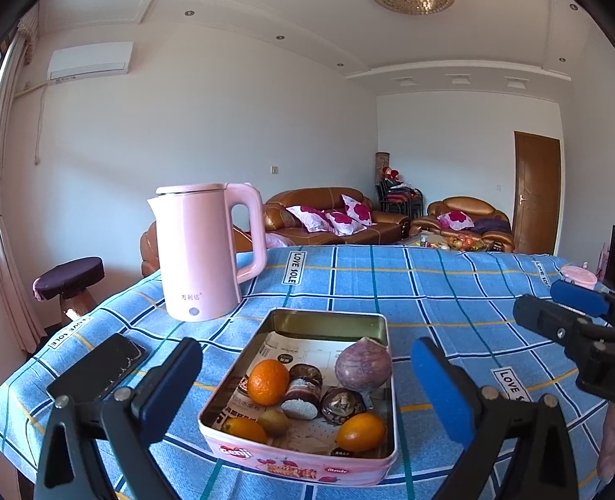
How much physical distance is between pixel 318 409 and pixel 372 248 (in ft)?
1.310

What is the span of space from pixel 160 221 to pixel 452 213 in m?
3.695

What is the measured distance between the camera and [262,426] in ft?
0.566

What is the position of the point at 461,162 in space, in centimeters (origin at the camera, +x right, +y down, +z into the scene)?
(254.6, -150.3, 346.4)

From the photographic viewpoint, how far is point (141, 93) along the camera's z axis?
5.130ft

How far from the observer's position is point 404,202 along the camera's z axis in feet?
12.270

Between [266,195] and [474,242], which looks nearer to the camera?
[474,242]

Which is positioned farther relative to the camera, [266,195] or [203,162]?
[266,195]

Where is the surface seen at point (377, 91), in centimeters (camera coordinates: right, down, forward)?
(130.0, -299.5, 393.1)

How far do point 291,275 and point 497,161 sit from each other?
14.094 feet

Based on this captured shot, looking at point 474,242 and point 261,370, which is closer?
point 261,370

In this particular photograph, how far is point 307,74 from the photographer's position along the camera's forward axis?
9.550 feet

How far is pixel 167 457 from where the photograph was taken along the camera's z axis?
0.136 m

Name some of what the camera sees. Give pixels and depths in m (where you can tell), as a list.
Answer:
- pink kettle (202, 249): 0.360 m
- pink tin box (301, 466): 0.126 m
- stool (69, 282)
- blue checked tablecloth (437, 299): 0.403 m
- purple round fruit (365, 365): 0.185 m
- black phone (102, 367): 0.216 m

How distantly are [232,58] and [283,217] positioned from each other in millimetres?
1939

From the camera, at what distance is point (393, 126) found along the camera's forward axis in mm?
4124

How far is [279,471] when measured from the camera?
0.443 ft

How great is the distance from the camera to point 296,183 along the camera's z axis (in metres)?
3.102
